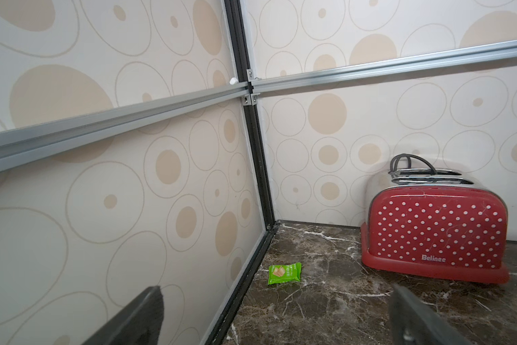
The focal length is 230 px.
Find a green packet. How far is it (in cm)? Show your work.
Pixel: (280, 273)
Edges: (269, 275), (300, 271)
Span in the image = √((300 − 269)² + (275 − 271)²) = 31 px
Actual span ≈ 7.9 cm
Distance = focal length × actual span / span in the image = 230 × 7.9 / 31 = 58.6 cm
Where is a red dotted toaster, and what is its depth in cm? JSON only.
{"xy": [433, 230], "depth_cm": 46.6}
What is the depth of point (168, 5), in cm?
40.7
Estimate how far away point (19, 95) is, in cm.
22.7
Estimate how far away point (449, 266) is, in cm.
47.4
